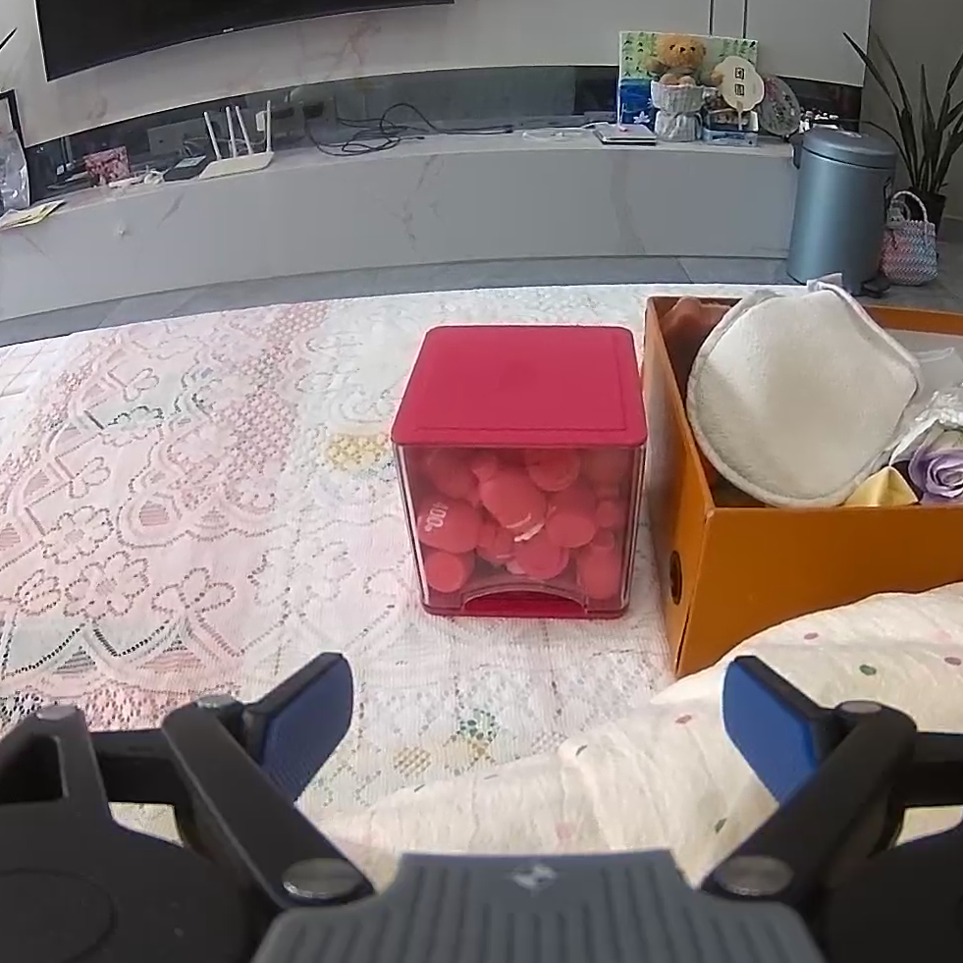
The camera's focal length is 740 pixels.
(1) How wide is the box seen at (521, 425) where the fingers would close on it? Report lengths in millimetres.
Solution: 117 mm
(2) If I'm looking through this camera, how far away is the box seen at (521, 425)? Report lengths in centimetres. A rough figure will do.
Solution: 34 cm
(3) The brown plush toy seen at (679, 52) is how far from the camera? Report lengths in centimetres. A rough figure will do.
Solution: 170 cm
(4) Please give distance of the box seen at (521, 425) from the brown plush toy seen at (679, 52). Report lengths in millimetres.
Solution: 1827 mm
